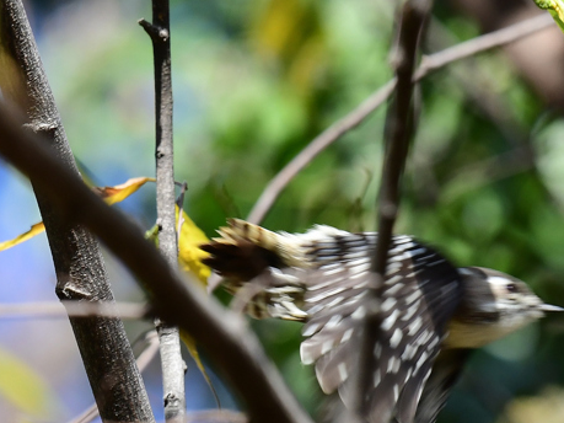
nearer the camera, the bird @ 403,335 or the dry leaf @ 41,226:
dry leaf
the bird @ 403,335 width (real) (centimeters):
6.6
